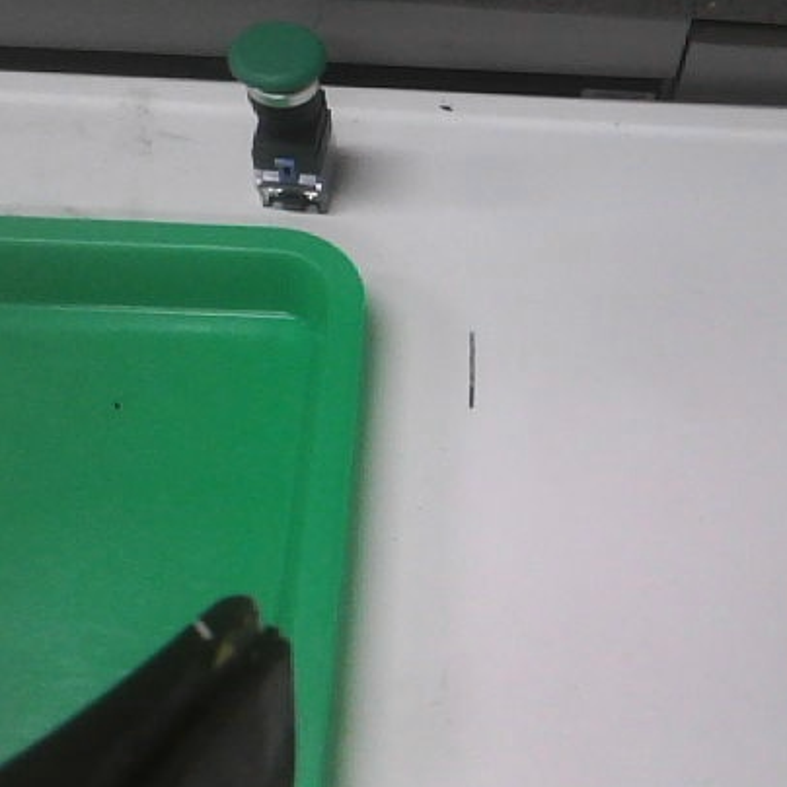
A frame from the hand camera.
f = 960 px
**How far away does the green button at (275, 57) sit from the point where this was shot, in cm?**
37.7 cm.

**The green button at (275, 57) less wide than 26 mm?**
No.

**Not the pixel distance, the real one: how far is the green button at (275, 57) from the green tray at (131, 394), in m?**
0.143 m.

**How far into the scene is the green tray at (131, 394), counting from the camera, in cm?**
37.4 cm.

